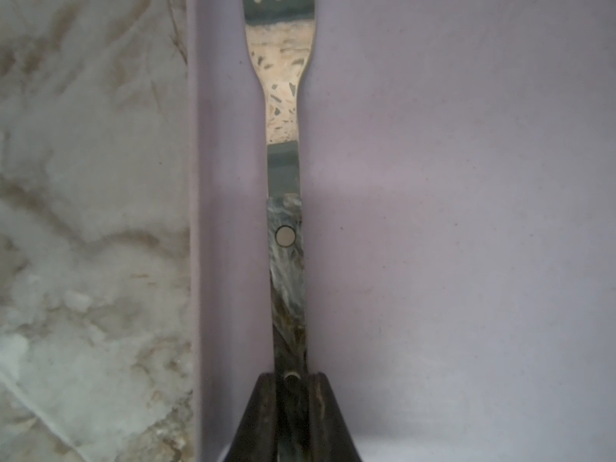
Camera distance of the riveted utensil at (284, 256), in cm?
8.6 centimetres.
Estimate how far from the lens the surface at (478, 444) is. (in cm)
9.3 centimetres.
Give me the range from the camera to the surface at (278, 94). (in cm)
8.7 centimetres.
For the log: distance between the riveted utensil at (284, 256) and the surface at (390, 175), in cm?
4.5 centimetres.
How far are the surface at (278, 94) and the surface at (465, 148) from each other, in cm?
6.5 centimetres.
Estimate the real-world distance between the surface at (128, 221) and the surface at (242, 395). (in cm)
7.4 centimetres.
